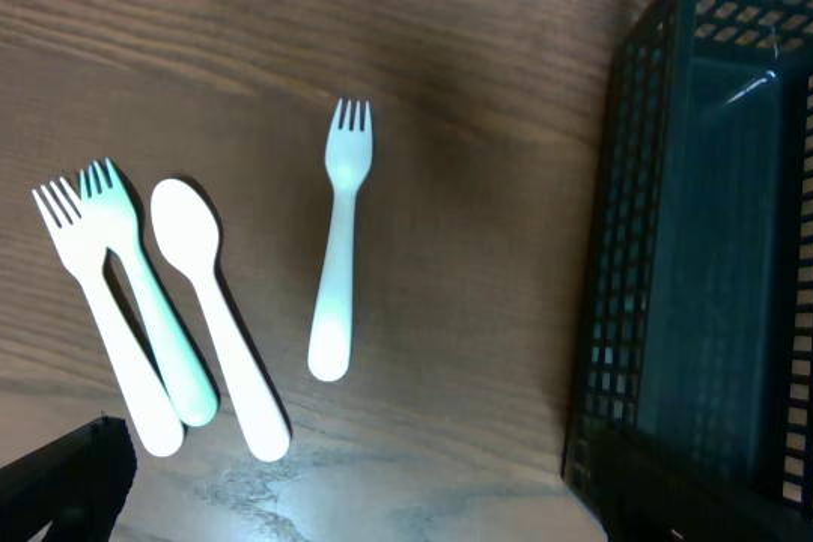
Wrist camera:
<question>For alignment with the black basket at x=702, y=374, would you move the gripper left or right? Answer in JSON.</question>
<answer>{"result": "right"}</answer>
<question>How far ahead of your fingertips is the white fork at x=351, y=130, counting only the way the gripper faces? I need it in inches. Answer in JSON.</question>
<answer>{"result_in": 8.5}</answer>
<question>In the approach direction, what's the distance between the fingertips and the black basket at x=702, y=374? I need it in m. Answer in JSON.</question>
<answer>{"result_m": 0.145}</answer>
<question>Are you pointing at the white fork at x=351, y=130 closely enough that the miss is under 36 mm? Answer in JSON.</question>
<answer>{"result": true}</answer>
